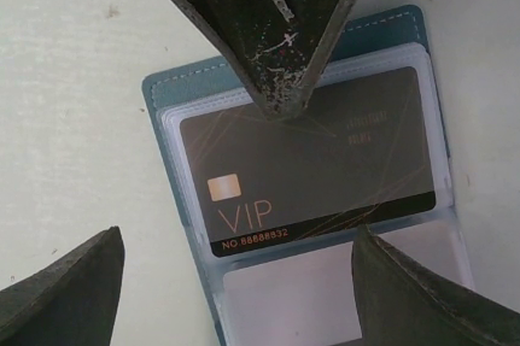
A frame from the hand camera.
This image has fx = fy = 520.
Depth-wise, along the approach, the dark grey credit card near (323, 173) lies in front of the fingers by 4.0 cm.
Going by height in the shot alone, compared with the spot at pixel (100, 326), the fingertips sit higher.
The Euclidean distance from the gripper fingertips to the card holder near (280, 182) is 4.6 cm.
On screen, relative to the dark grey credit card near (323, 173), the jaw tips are lower.
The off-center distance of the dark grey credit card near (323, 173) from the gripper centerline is 3.2 cm to the right.
